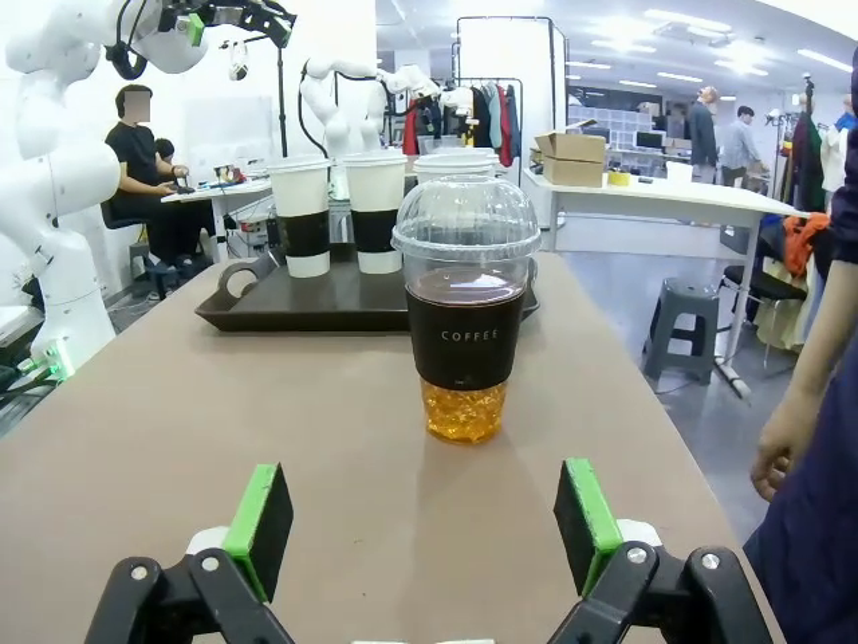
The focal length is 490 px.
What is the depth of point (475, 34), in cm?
423.8
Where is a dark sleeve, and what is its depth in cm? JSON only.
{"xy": [465, 337], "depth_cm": 28.9}
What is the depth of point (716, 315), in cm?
193.2
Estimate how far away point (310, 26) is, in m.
3.091
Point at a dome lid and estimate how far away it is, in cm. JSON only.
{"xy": [465, 216], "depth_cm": 26.2}
